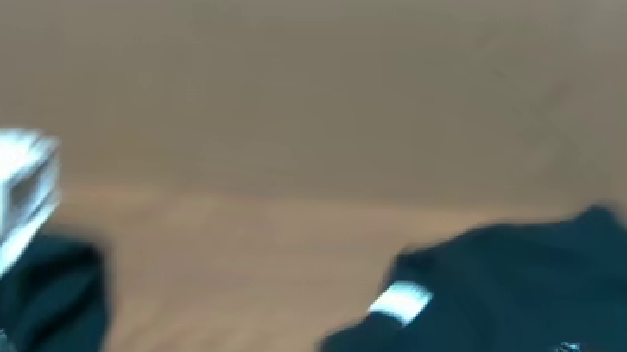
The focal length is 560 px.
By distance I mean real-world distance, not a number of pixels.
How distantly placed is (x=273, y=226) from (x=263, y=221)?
0.59 inches

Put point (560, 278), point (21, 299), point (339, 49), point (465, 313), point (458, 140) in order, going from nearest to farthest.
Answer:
1. point (21, 299)
2. point (465, 313)
3. point (560, 278)
4. point (339, 49)
5. point (458, 140)

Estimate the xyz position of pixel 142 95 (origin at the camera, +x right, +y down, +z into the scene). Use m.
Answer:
(-0.183, -0.086, 0.591)

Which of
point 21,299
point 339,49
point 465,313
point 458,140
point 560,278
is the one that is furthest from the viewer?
point 458,140

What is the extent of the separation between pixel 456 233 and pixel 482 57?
19.4cm

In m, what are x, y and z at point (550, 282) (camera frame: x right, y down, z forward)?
(0.220, 0.099, 0.534)

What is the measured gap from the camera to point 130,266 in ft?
1.545

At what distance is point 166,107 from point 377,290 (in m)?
0.296

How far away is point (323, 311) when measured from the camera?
17.76 inches

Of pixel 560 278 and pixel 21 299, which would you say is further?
pixel 560 278

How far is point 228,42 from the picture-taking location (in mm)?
579

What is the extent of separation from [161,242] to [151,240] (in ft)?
0.033

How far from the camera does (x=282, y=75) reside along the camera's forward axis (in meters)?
0.600

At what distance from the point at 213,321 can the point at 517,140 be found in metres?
0.426

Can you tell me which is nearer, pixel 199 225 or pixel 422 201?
pixel 199 225

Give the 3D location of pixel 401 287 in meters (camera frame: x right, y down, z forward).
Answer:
(0.076, 0.097, 0.496)

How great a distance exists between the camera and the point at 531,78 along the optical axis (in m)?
0.637

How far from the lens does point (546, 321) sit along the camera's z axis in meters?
0.474

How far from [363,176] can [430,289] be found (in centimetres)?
19.6

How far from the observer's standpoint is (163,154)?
621 millimetres

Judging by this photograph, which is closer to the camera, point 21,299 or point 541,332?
point 21,299

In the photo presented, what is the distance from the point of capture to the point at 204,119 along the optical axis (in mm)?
611

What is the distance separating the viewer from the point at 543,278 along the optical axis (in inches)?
21.22
